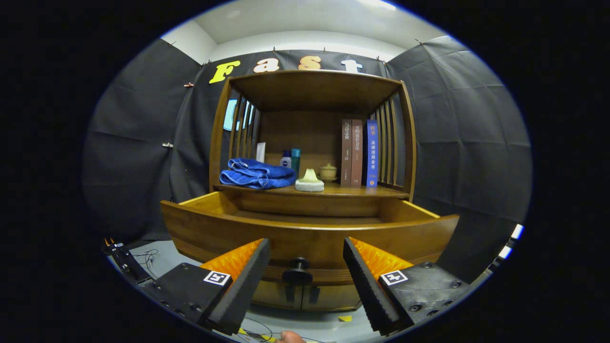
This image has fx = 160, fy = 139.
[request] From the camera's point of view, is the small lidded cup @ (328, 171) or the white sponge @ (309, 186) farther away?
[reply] The small lidded cup.
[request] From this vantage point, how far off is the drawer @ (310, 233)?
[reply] ~17.3 centimeters.
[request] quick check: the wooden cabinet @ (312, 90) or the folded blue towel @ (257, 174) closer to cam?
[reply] The folded blue towel.
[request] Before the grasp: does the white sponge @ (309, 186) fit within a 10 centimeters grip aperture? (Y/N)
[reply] Y.
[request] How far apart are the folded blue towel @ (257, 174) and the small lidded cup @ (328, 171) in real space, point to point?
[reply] ~30.0 centimeters.
